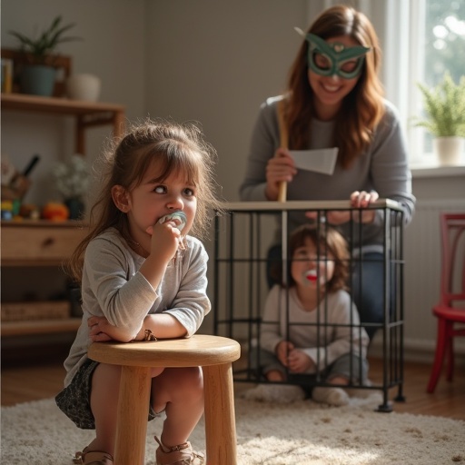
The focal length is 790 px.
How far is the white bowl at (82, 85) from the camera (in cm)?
336.9
